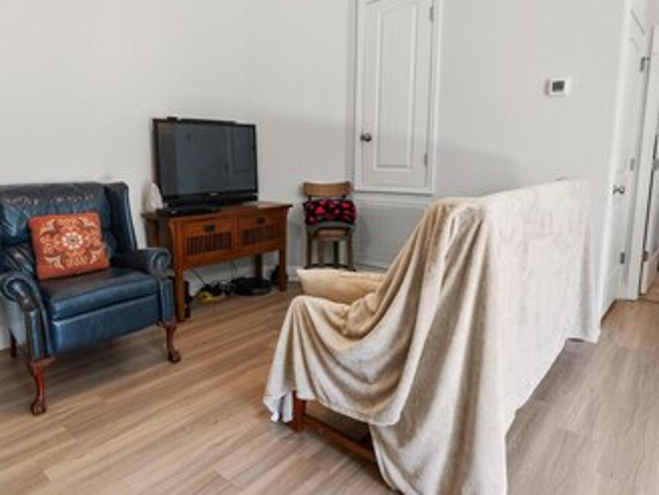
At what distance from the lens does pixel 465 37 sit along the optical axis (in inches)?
122

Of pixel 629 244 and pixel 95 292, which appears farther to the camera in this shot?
pixel 629 244

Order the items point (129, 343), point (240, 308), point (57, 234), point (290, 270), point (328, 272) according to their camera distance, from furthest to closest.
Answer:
point (290, 270)
point (240, 308)
point (129, 343)
point (57, 234)
point (328, 272)

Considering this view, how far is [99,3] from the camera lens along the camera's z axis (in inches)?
101

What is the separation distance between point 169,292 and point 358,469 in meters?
1.26

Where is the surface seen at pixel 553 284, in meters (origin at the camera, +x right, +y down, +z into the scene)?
(0.94, 0.14, 2.05)

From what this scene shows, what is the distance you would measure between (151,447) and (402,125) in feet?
9.26

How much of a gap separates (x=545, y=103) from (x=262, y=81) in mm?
2191

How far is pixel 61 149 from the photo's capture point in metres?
2.54

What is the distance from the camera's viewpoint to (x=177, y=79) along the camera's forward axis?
3.13 meters

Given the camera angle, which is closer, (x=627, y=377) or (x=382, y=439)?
(x=382, y=439)

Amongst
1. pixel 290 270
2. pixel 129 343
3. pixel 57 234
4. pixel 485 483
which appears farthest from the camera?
pixel 290 270

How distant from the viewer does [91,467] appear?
5.25 ft

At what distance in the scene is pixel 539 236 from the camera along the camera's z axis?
1797mm

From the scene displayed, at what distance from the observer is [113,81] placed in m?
2.73

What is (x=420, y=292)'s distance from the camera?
54.3 inches

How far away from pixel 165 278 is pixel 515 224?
1.71m

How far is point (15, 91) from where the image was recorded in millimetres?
2277

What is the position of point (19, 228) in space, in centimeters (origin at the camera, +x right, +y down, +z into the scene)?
(-173, -11, 219)

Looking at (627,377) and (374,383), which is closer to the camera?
(374,383)

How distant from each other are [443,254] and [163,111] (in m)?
2.60

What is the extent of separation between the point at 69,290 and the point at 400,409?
1.56m

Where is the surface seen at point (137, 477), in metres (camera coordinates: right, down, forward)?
(-0.71, 0.82, 1.57)
